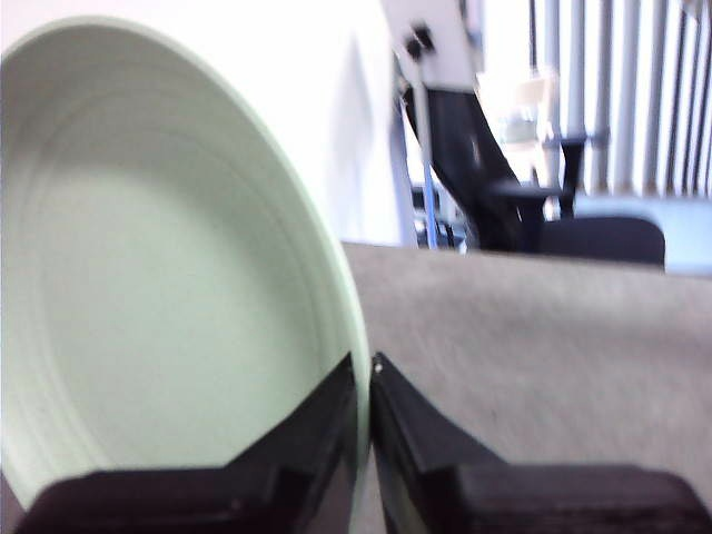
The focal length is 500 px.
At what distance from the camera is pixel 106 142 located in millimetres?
160

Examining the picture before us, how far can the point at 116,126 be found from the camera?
0.157 meters

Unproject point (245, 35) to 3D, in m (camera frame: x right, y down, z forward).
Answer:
(-0.225, -0.441, 0.960)

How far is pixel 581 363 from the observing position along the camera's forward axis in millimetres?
587

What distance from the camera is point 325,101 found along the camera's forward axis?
3.973ft

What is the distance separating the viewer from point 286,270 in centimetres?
14.6

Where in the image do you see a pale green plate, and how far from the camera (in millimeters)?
[157, 256], 164 millimeters

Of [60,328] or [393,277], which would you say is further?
[393,277]

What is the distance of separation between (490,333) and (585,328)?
0.387ft

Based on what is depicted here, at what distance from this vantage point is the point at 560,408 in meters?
0.529

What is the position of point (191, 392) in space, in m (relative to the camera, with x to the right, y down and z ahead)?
(-0.057, 0.041, 0.166)

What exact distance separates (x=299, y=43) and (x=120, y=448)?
1085mm

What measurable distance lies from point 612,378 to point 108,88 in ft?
1.847

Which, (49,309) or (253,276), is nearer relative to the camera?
(253,276)

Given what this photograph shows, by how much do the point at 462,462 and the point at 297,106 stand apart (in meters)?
1.120

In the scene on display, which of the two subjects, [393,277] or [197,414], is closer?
[197,414]

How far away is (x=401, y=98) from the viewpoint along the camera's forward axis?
61.14 inches

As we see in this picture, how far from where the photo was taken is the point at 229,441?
0.534ft
